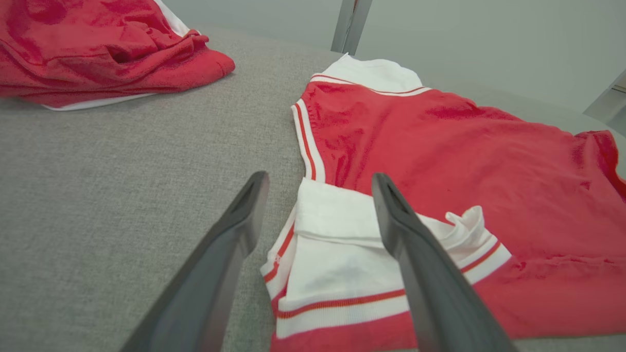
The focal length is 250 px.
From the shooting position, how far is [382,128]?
0.238 meters

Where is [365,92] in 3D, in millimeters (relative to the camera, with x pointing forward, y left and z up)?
(274, -58, 92)

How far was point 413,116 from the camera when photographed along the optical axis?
0.866ft

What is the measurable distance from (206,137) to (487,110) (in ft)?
1.052

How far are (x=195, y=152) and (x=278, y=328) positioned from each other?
0.132m

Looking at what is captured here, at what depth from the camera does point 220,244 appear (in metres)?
0.072

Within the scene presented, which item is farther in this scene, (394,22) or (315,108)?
(394,22)

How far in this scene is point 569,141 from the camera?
0.307 meters

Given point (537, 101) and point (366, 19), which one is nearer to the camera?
point (537, 101)

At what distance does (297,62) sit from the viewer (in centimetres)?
32.5

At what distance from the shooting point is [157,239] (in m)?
0.143

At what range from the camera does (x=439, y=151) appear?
23.2 centimetres

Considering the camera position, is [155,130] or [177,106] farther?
[177,106]

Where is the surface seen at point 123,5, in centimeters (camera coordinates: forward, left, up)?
(25.0, 20.2, 18.2)

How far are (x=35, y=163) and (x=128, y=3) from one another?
0.661ft

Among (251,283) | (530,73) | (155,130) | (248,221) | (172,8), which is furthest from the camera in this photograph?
(530,73)

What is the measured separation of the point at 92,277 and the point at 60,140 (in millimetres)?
110

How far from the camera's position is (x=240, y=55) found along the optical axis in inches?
12.08

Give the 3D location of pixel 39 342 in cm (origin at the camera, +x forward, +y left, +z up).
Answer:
(10.7, 12.6, -7.8)

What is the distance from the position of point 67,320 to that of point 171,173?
9.3 cm

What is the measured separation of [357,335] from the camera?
0.128m

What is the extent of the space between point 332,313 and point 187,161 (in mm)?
138

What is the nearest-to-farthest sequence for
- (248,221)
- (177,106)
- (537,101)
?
(248,221)
(177,106)
(537,101)
